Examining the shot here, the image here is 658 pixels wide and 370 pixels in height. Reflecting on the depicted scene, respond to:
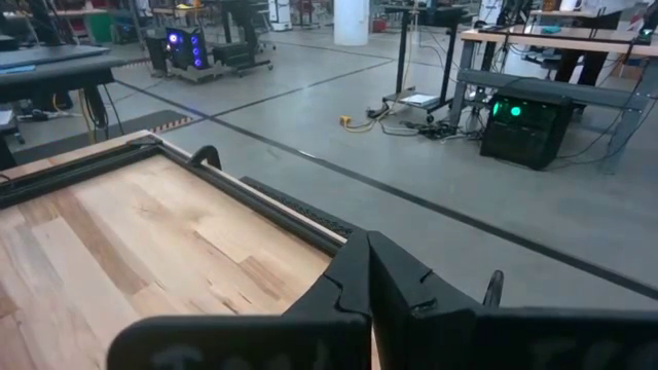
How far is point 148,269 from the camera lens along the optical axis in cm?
46.0

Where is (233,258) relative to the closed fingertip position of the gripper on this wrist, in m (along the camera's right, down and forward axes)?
(-0.149, 0.085, 0.370)

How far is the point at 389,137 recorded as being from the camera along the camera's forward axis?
2.905 metres

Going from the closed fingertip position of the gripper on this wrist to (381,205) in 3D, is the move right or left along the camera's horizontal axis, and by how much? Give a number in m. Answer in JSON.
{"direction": "right", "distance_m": 0.308}

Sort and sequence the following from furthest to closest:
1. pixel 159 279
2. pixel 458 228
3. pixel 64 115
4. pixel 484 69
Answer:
pixel 64 115 → pixel 484 69 → pixel 458 228 → pixel 159 279

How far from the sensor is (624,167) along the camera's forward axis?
2.445 metres

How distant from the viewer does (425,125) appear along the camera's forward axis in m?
3.043

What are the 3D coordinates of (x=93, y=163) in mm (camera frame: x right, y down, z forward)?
(-512, -49, 714)

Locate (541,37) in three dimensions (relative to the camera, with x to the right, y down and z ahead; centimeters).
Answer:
(140.8, -99.3, 219.9)

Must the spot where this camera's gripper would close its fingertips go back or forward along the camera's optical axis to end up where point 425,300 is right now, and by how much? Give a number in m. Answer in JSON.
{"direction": "back", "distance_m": 0.046}

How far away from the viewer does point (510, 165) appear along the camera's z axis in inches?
96.98

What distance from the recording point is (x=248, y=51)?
4.786 m

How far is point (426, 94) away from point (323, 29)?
3.814 m

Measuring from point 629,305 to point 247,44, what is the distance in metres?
4.855

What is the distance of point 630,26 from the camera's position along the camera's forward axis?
2.280 metres

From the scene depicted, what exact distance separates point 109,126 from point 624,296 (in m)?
2.329

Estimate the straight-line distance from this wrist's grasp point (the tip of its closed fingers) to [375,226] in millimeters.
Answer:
1794

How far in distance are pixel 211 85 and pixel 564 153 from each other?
393.0 cm

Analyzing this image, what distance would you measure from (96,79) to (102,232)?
0.684 meters

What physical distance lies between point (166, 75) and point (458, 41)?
3.858 m

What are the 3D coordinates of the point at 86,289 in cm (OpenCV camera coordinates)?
(-31.7, 13.4, 43.1)

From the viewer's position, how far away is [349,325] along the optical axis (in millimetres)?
35

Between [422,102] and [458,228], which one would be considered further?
[422,102]

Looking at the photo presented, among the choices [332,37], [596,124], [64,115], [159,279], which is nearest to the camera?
[159,279]

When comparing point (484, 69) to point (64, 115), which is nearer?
point (484, 69)

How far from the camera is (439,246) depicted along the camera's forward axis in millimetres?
1730
